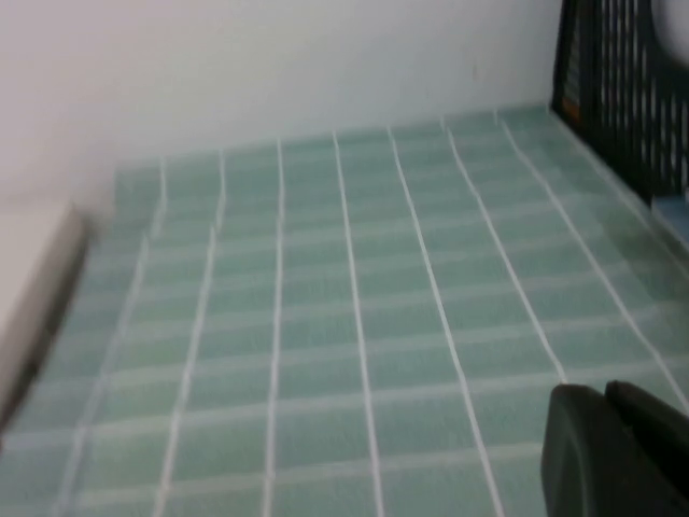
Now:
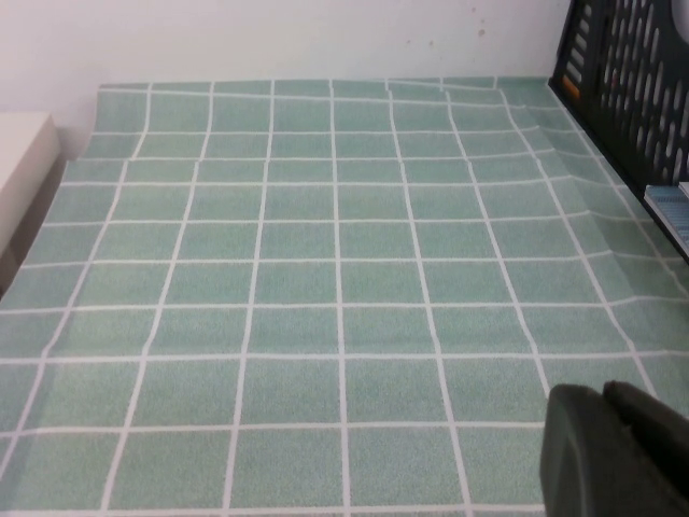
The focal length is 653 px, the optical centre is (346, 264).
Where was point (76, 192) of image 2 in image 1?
[103, 269]
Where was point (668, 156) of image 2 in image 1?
[673, 165]
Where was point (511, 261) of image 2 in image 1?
[529, 284]
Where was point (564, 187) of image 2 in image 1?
[575, 207]
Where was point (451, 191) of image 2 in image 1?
[462, 224]
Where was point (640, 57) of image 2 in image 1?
[632, 75]
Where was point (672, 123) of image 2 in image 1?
[672, 133]
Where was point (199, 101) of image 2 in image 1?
[211, 170]
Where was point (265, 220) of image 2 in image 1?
[283, 276]
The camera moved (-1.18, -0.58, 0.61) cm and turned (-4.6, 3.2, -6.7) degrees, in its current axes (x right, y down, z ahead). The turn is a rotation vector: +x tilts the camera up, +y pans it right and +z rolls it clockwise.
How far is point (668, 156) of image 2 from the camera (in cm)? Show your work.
Same point in image 1: (673, 165)
Lens distortion: small
With the camera's turn undone = (673, 165) rotated by (4.6, -3.2, 6.7) degrees = (645, 151)
Disparity in x = 645 − 668 = -23 px
Pixels from centre = 645 − 346 = 299 px
Depth = (focal length × move right − pixels from centre × move ahead) / disparity = (653 × (-1.18) − 299 × 0.61) / (-23) = (-770.54 − 182.39) / (-23) = -952.93 / (-23) = 41.4 cm
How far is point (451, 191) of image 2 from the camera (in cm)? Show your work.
Same point in image 1: (462, 224)
Lens distortion: small
With the camera's turn undone = (462, 224) rotated by (4.6, -3.2, 6.7) degrees = (432, 183)
Disparity in x = 432 − 451 = -19 px
Pixels from centre = 432 − 346 = 86 px
Depth = (focal length × move right − pixels from centre × move ahead) / disparity = (653 × (-1.18) − 86 × 0.61) / (-19) = (-770.54 − 52.46) / (-19) = -823 / (-19) = 43.3 cm
